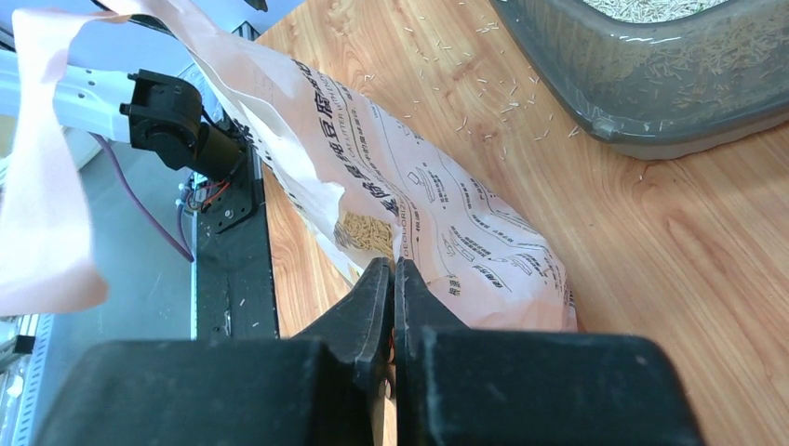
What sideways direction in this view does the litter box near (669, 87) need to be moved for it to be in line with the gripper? Left
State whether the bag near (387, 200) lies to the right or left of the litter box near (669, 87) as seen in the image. Left
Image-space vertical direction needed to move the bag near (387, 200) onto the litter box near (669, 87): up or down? Up
